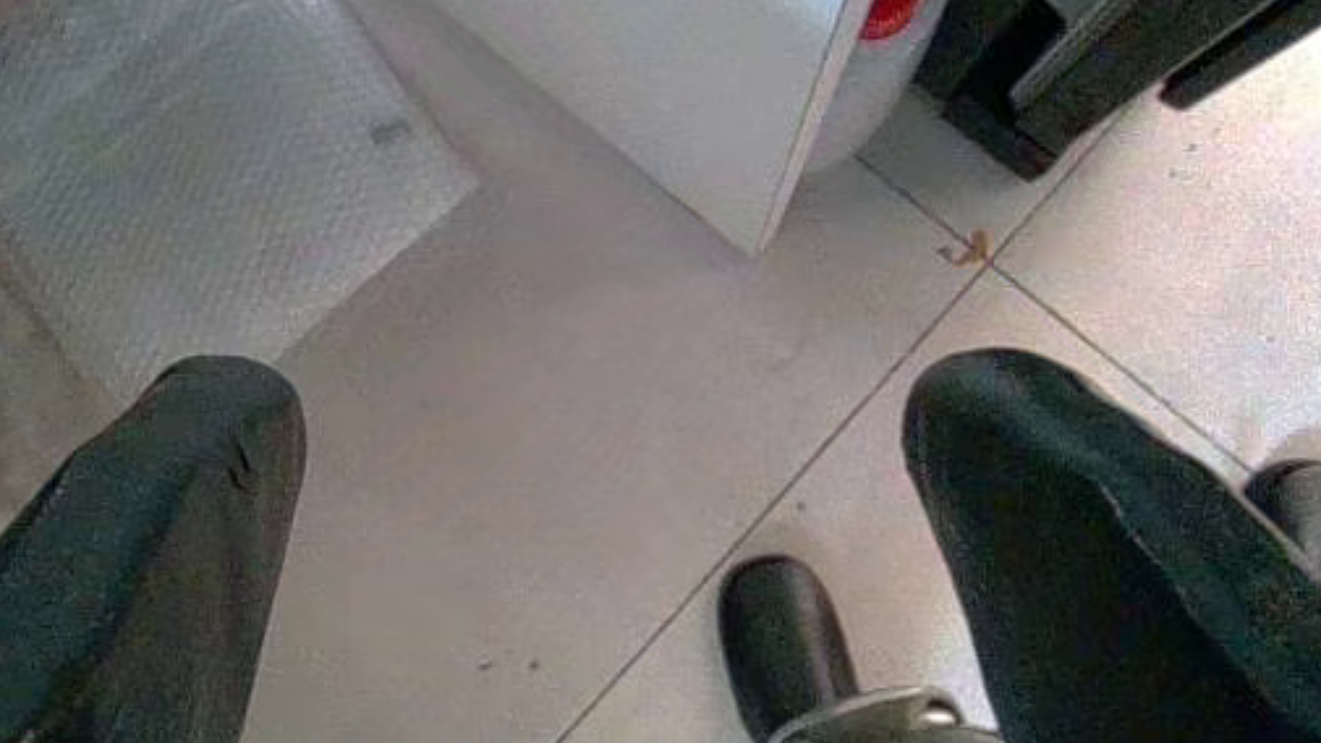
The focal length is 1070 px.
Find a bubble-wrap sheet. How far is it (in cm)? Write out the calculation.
Pixel: (187, 142)
Opposite edges: (22, 273), (354, 23)
Size in pixels = sqrt((354 - 22)^2 + (273 - 23)^2) = 416 px
Actual size ≈ 28.4 cm
Distance from the camera = focal length * actual size / size in pixels = 1070 * 28.4 / 416 = 73.0 cm
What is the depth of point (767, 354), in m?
0.646
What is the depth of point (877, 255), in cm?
64.0
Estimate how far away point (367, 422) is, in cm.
68.0
